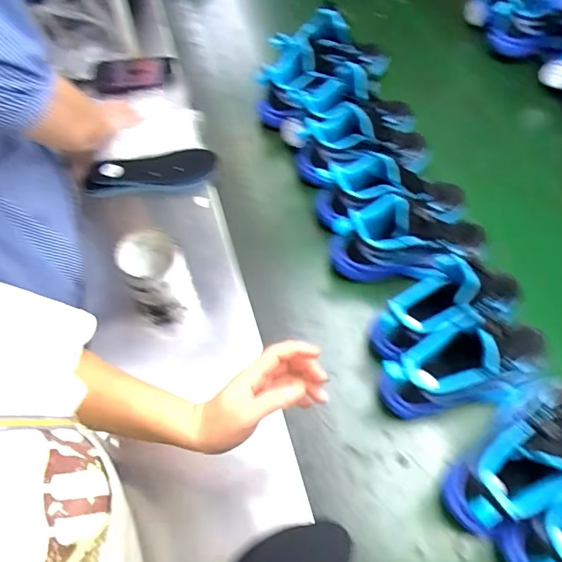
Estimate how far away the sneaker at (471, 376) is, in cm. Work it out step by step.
Edges: (378, 385), (544, 346)
True span across the view ≈ 21.9 cm
Apparent span = √((544 - 378)² + (385 - 346)²) = 171 px
Focal length ≈ 450 px
Distance from the camera = focal length · true span / apparent span = 450 · 21.9 / 171 = 57.6 cm
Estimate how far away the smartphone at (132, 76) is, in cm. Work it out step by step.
Edges: (93, 79), (172, 71)
True span across the view ≈ 16.2 cm
Apparent span = √((172 - 93)² + (79 - 71)²) = 79 px
Distance from the camera = focal length · true span / apparent span = 450 · 16.2 / 79 = 92.3 cm
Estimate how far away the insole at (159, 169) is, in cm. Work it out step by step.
Edges: (83, 182), (216, 165)
True span across the view ≈ 23.7 cm
Apparent span = √((216 - 83)² + (182 - 165)²) = 134 px
Distance from the camera = focal length · true span / apparent span = 450 · 23.7 / 134 = 79.6 cm
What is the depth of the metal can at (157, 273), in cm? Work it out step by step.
Edges: (139, 230), (188, 328)
True span across the view ≈ 15.7 cm
Apparent span = √((188 - 139)² + (328 - 230)²) = 110 px
Distance from the camera = focal length · true span / apparent span = 450 · 15.7 / 110 = 64.2 cm
